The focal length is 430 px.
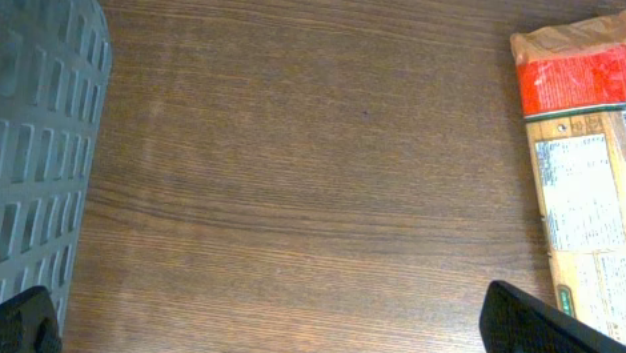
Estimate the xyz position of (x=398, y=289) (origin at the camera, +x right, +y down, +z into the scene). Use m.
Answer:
(0.066, 0.088, 0.351)

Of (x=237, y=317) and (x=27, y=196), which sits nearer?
(x=27, y=196)

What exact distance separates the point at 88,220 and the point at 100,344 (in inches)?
3.83

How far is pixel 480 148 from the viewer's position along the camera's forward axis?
14.08 inches

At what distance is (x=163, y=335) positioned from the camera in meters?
0.334

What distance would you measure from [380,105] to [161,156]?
17.9cm

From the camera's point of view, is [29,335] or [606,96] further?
[606,96]

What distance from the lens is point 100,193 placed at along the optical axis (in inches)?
12.97

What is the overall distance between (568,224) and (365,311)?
15.8cm

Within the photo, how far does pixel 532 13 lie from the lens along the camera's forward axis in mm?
363

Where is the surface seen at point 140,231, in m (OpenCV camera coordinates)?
(-0.136, 0.043, 0.332)

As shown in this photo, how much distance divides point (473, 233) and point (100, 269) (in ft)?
0.970

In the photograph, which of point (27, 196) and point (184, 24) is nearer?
point (27, 196)

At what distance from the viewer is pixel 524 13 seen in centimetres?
36.2

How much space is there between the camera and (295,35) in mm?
345

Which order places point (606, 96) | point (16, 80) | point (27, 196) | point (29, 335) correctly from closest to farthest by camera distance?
point (29, 335) → point (16, 80) → point (27, 196) → point (606, 96)

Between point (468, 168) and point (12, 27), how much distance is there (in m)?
0.320

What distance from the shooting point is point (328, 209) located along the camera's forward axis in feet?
1.135

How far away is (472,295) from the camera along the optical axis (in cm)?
35.6

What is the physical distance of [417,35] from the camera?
354mm

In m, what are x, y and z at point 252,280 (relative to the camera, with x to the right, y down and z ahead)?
(-0.048, 0.081, 0.340)

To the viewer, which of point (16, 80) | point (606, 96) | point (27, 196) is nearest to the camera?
point (16, 80)

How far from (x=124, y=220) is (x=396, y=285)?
220 millimetres
